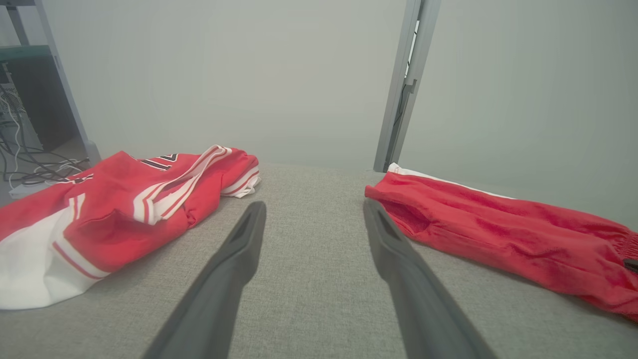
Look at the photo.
pixel column 152, row 68 → pixel column 144, row 61 length (centimeters) = 2.6
pixel column 152, row 68 vs pixel column 210, row 192 depth delta (centimeters) = 35.6
line length pixel column 502, row 86 to pixel column 210, row 192 (centimeters) = 71.4
nearest to cam (pixel column 465, row 289|pixel column 502, row 86) = pixel column 465, row 289
pixel column 289, row 126 farther than pixel column 565, row 211 by (centimeters) = 41.6
pixel column 144, row 61 z distance from camera (centimeters) = 63.4
line length pixel column 465, row 289 to pixel column 289, row 126 (centimeters) = 58.5
